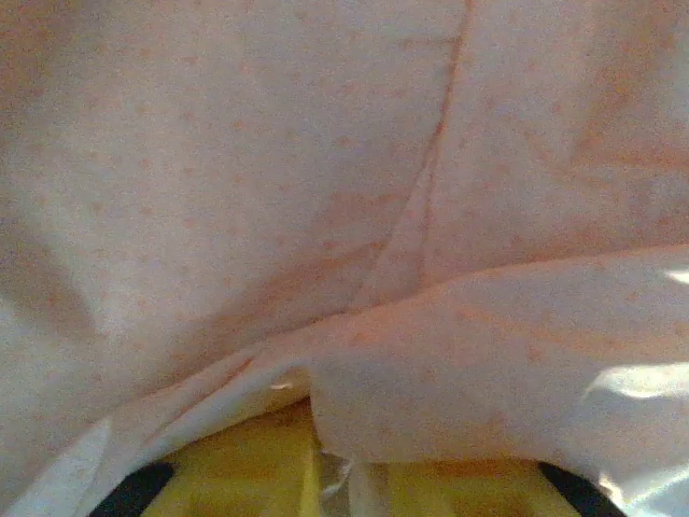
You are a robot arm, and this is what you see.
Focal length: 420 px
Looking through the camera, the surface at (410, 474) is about 2.4 inches away.
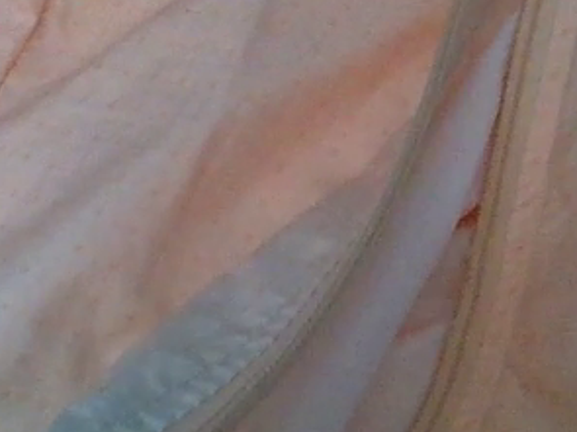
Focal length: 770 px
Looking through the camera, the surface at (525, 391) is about 7.1 inches away.
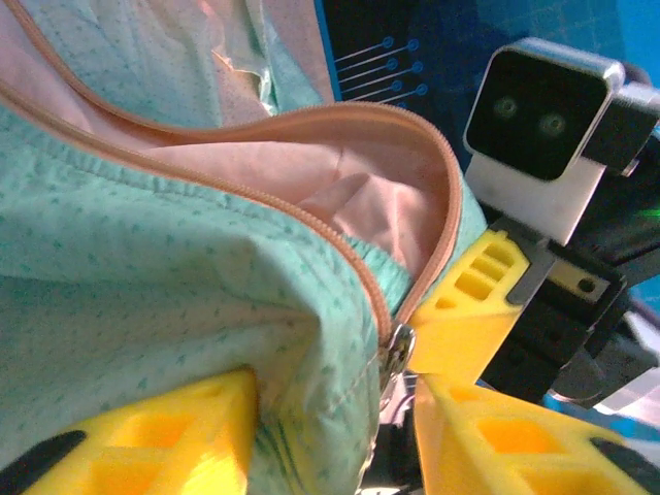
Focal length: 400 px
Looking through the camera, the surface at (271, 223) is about 3.5 inches away.
